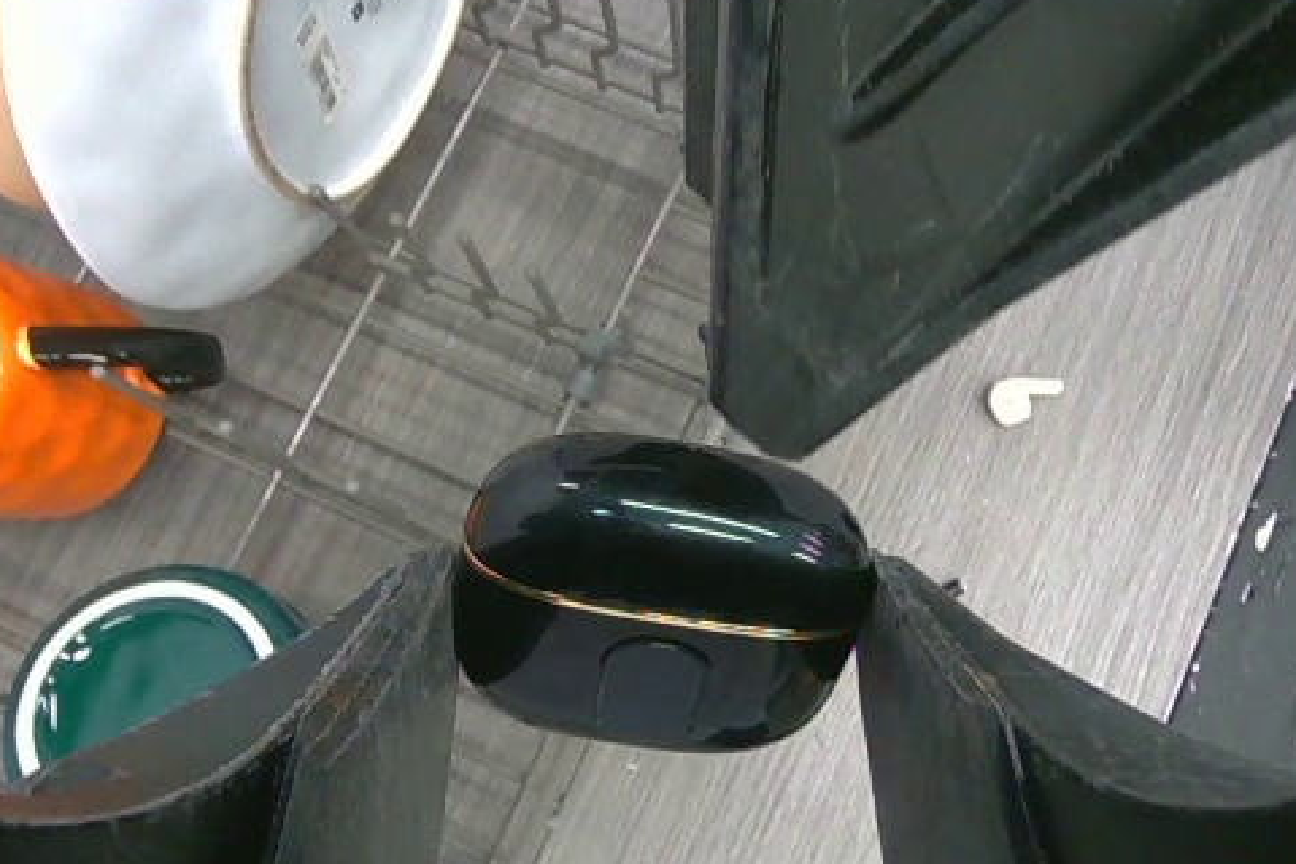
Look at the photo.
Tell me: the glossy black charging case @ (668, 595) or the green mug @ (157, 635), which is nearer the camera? It's the glossy black charging case.
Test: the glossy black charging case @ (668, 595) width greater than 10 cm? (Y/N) N
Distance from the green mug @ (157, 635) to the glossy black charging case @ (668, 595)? I get 22.0 cm.
